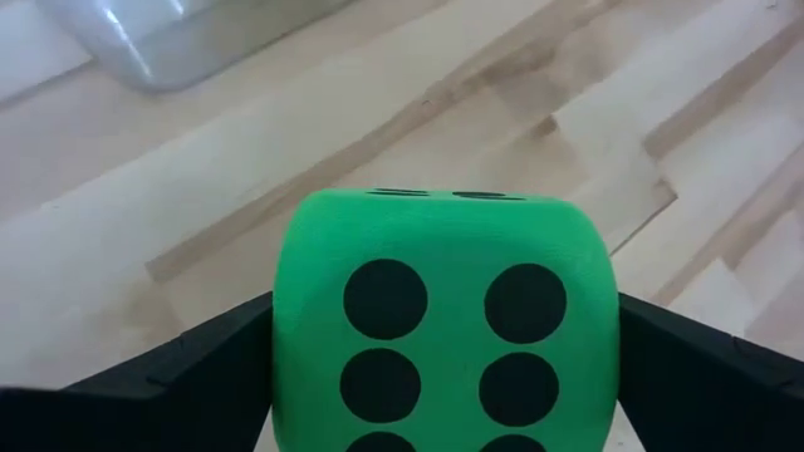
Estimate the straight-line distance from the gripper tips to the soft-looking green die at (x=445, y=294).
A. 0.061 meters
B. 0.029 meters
B.
